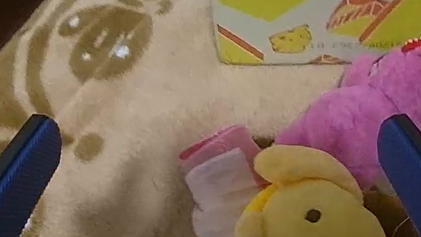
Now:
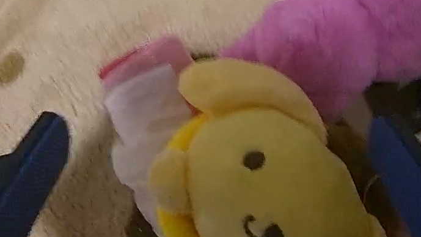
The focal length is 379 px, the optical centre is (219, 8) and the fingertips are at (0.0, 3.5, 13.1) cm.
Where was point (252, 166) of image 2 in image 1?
[312, 220]
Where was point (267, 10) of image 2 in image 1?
[314, 103]
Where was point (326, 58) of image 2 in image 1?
[361, 140]
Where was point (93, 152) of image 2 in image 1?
[173, 217]
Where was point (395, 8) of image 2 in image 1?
[414, 100]
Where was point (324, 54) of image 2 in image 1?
[360, 137]
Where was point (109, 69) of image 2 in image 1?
[189, 152]
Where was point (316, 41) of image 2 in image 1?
[354, 128]
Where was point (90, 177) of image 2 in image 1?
[169, 236]
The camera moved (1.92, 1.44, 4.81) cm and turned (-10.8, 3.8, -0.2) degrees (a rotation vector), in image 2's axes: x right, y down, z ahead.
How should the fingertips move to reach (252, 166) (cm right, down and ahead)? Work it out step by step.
Match in image 1: (312, 220)
Lens distortion: too large to triangulate
Estimated depth ≈ 10.5 cm
Right of the camera ≈ 1.0 cm
Down from the camera ≈ 4.7 cm
From the fingertips = (right, down, depth) − fingertips = (1.0, 4.7, 10.5) − (0.0, 3.5, 13.1) = (1.0, 1.2, -2.6) cm
Between the fingers? maybe
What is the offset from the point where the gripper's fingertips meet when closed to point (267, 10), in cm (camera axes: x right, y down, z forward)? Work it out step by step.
Match in image 1: (314, 103)
Lens distortion: too large to triangulate
Estimated depth ≈ 16.1 cm
Right of the camera = (x − centre x) × depth / focal length = (267 − 219) × 16.1 / 379 = 2.0 cm
Down from the camera = (y − centre y) × depth / focal length = (10 − 8) × 16.1 / 379 = 0.1 cm
From the fingertips = (right, down, depth) − fingertips = (2.0, 0.1, 16.1) − (0.0, 3.5, 13.1) = (2.0, -3.4, 3.0) cm
Between the fingers? no
